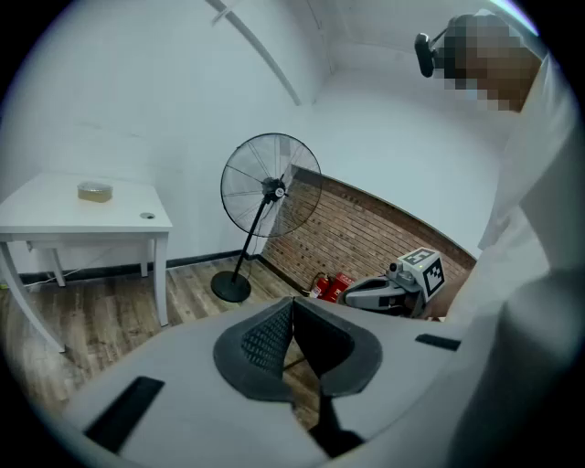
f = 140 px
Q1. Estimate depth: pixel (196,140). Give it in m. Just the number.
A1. 0.782

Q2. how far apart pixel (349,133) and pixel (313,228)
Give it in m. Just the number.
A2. 1.120

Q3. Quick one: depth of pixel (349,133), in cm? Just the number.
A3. 121.9

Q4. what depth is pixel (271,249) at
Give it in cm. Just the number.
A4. 181.1

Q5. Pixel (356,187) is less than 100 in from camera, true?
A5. yep

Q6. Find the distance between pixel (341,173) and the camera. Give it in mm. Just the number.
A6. 1319

